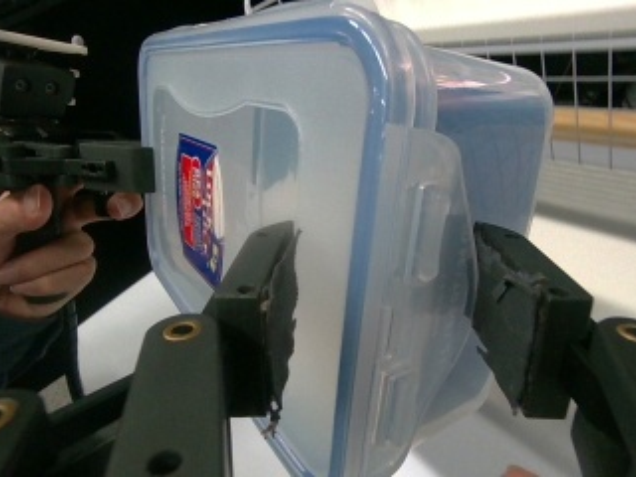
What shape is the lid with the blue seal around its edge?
It is a rectangle with rounded corners.
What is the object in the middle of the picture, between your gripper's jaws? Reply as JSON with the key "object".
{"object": "clear plastic storage container"}
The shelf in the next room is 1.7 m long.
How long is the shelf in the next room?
1.7 m long.
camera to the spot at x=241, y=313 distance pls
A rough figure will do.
7 centimeters
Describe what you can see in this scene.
A clear plastic container with a blue-edged lid and a red and blue label is tilted up between the dark jaws of your gripper. At the left, a person's hand is holding another black device close to the container. Behind it are a pale surface and a white wire grid.
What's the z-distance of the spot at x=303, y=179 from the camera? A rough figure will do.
10 centimeters
